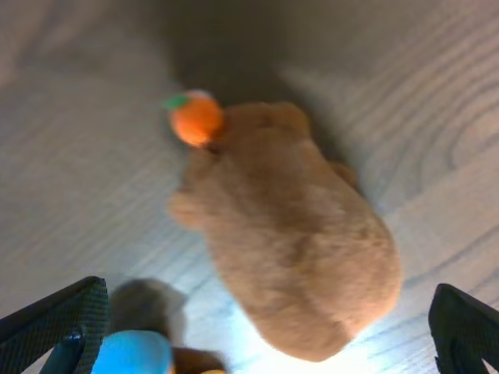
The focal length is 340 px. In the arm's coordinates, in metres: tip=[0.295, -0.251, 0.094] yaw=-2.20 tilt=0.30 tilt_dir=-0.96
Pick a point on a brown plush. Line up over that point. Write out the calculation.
Brown plush: at (305, 256)
Going straight down, the gripper lands at: (257, 274)
Error right in the image ≈ 0.016 m
Error up in the image ≈ 0.008 m
Image right, in the arm's axes = (cos(yaw), sin(yaw)) = (cos(-2.20), sin(-2.20)) = (-0.589, -0.808)
Image up, in the arm's axes = (-sin(yaw), cos(yaw)) = (0.808, -0.589)
Move = error right · image right + error up · image up = 0.016 · (-0.589, -0.808) + 0.008 · (0.808, -0.589) = (-0.003, -0.018) m
Target = tip + move = (0.295, -0.251) + (-0.003, -0.018) = (0.292, -0.269) m
Length of the move = √((-0.003)² + (-0.018)²) = 0.018 m
Lined up to begin with (within 0.02 m)? 0.018 < 0.02, so yes
